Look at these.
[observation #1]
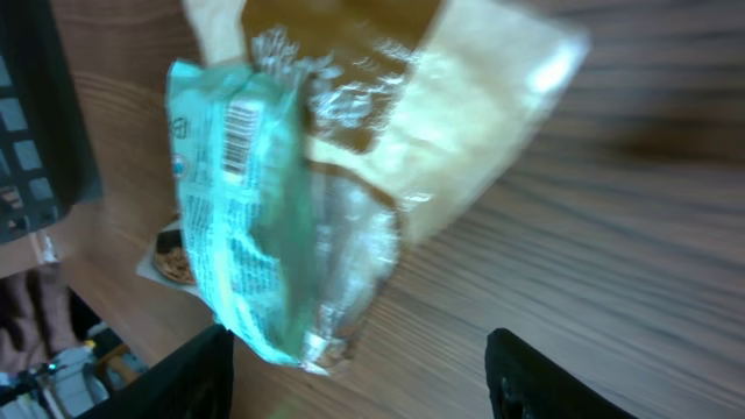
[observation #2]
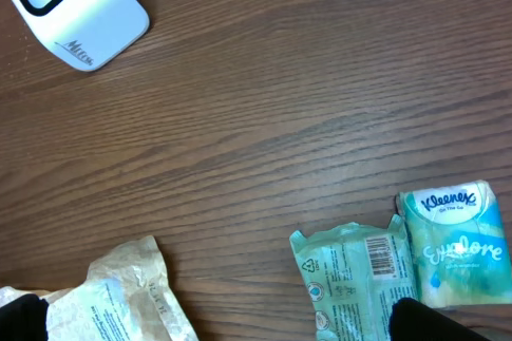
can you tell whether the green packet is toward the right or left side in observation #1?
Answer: left
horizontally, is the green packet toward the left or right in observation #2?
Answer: right
